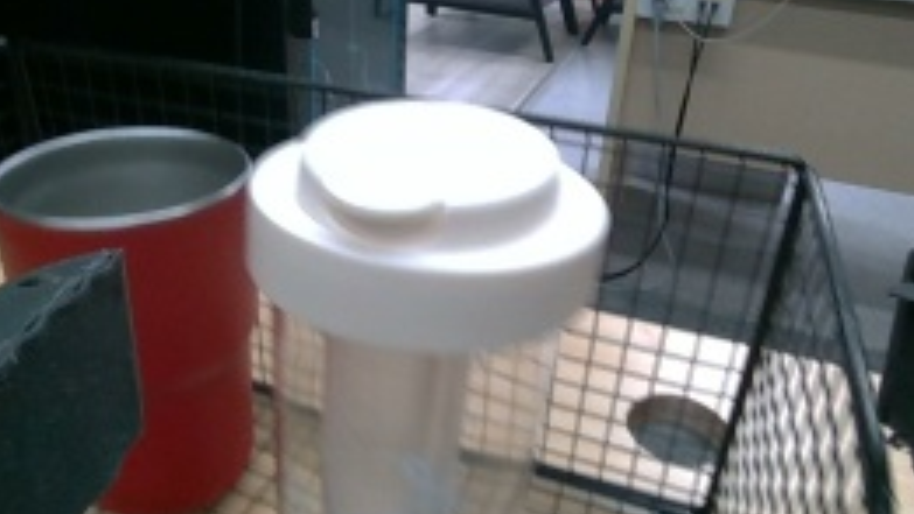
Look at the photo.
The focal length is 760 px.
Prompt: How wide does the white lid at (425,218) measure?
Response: Roughly 7.8 cm.

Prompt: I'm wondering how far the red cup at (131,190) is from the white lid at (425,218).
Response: Roughly 18.8 cm.

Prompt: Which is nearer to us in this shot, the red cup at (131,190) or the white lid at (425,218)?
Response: The white lid.

